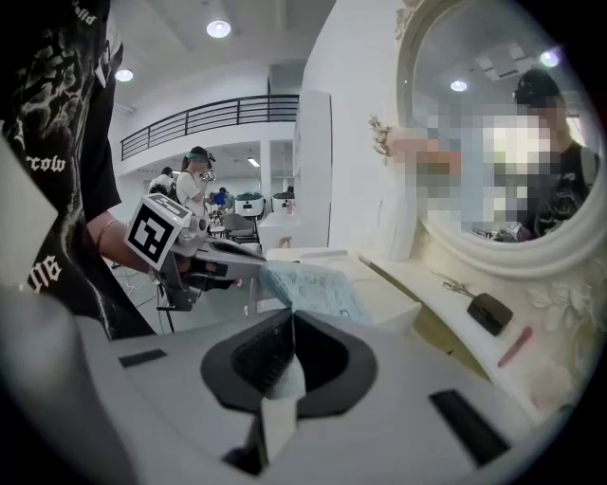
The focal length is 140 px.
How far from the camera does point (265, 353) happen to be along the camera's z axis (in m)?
0.07

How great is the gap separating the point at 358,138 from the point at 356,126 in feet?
0.27

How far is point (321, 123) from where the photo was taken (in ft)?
2.99

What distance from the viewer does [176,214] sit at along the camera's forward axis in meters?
0.14

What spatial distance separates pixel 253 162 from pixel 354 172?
11.192 feet

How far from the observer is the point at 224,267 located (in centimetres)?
17.3

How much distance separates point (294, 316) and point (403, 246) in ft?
1.00

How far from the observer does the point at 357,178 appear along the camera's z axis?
0.65 metres

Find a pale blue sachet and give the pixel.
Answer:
[308, 290]

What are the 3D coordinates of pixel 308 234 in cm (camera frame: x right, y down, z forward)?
(9.5, -7.0, 118.8)

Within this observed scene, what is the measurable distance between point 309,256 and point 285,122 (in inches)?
138.55

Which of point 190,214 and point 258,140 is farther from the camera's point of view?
point 258,140

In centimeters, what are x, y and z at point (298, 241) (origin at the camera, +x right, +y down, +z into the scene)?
(0.8, -1.4, 119.7)

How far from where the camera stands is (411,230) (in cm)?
26.8

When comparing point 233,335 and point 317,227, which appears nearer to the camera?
point 233,335

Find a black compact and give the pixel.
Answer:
(492,312)

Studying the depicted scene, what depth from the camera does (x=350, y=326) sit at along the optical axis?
7.6 centimetres

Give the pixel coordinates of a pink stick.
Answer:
[514,346]

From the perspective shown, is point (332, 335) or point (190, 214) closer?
point (332, 335)

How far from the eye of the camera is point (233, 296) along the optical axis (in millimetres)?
1396
